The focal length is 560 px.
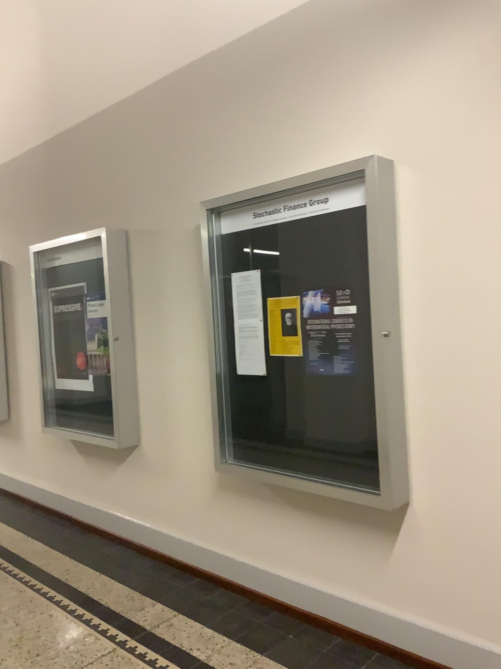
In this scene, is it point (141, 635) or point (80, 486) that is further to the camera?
point (80, 486)

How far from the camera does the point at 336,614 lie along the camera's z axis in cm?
268

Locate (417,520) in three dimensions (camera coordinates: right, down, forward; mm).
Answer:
(728, 834, 2412)

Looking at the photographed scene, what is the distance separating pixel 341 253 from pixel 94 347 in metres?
2.21

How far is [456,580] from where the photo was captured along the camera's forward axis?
7.55 ft

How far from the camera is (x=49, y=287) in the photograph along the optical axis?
435cm

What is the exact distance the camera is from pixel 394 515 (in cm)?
249

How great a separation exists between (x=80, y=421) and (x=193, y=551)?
141 cm

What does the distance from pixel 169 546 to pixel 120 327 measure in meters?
1.46

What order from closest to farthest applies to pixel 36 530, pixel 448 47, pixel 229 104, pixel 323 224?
pixel 448 47 → pixel 323 224 → pixel 229 104 → pixel 36 530

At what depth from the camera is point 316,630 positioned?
2721 millimetres

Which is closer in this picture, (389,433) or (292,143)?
(389,433)

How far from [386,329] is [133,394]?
203cm

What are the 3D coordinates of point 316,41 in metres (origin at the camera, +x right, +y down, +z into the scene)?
(0.32, -1.35, 2.65)

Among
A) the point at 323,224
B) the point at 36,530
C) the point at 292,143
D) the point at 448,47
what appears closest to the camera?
the point at 448,47

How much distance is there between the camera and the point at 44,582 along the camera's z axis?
3.40 m

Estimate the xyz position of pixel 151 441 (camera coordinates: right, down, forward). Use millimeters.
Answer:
(-655, 764, 3721)

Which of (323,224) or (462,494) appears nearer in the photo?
(462,494)

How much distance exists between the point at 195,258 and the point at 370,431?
1.48 metres

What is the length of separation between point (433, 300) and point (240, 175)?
50.9 inches

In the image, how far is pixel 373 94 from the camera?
245 centimetres

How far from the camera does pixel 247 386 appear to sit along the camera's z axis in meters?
2.98

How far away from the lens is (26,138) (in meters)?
4.45
